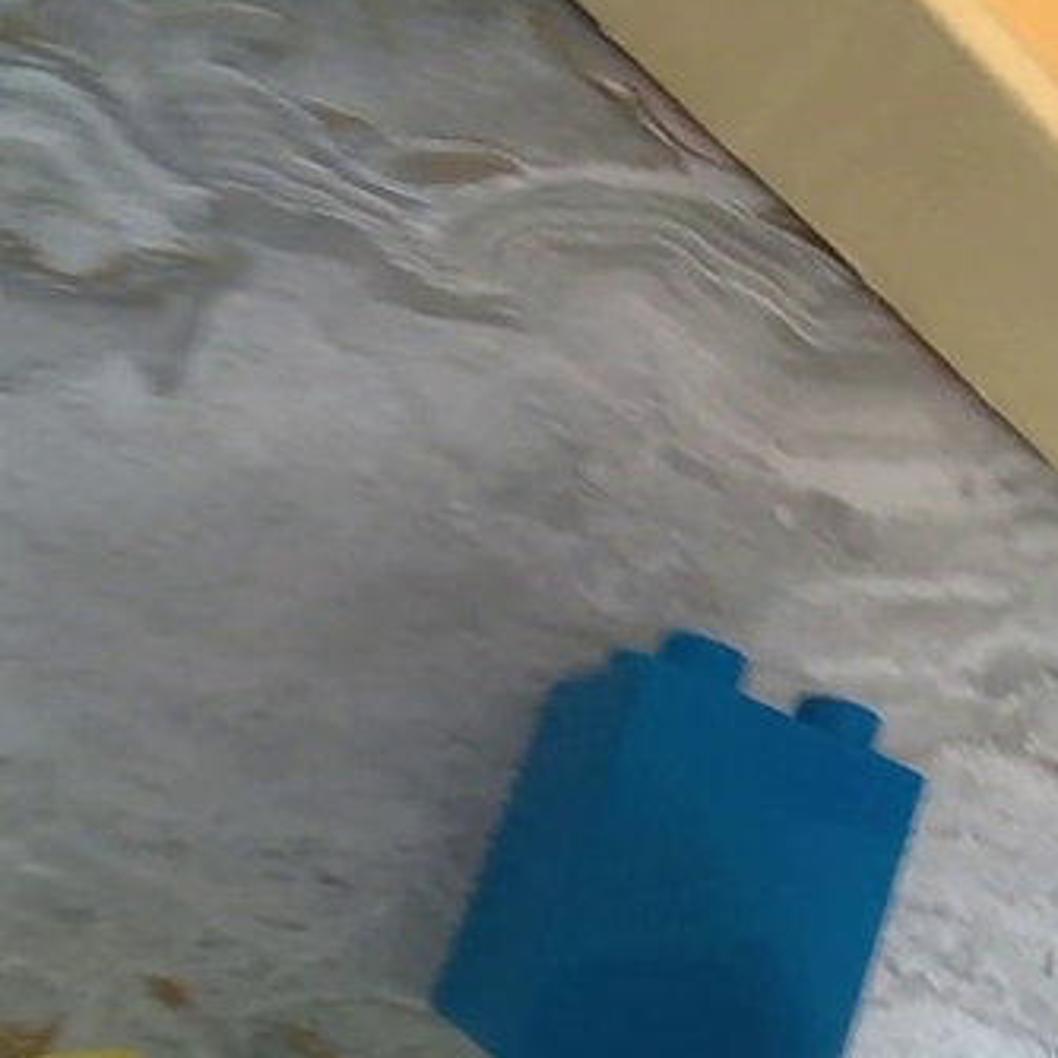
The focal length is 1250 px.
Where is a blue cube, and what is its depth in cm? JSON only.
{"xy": [682, 898], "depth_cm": 11.2}
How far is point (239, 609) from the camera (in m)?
0.132
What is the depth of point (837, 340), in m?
0.160
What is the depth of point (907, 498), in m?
0.161
